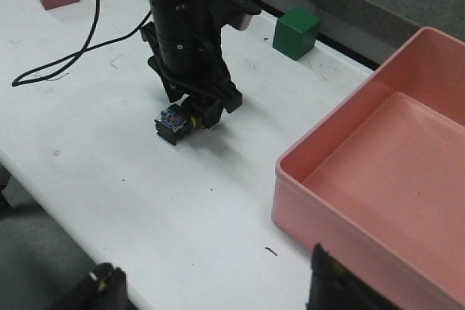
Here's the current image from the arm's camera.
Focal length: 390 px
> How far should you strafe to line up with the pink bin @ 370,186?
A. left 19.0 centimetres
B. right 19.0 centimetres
B. right 19.0 centimetres
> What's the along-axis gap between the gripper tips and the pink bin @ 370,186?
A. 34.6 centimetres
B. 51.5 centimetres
A. 34.6 centimetres
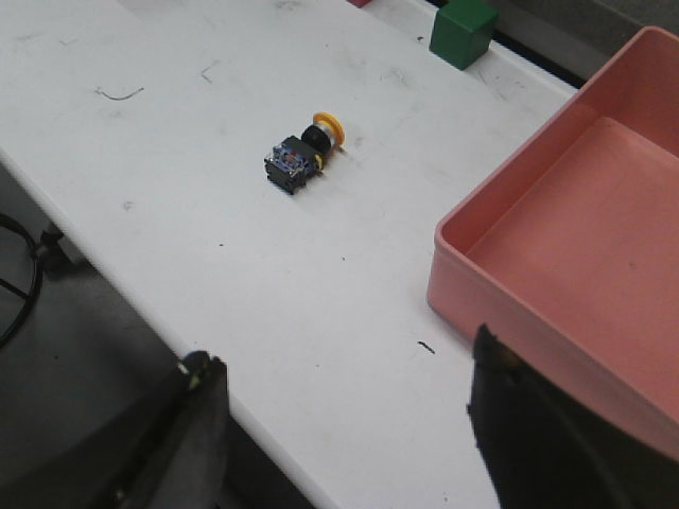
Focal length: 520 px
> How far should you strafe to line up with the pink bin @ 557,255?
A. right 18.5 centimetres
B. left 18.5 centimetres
A. right 18.5 centimetres
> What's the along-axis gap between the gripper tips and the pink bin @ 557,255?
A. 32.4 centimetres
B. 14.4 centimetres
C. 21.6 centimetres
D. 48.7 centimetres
A. 32.4 centimetres
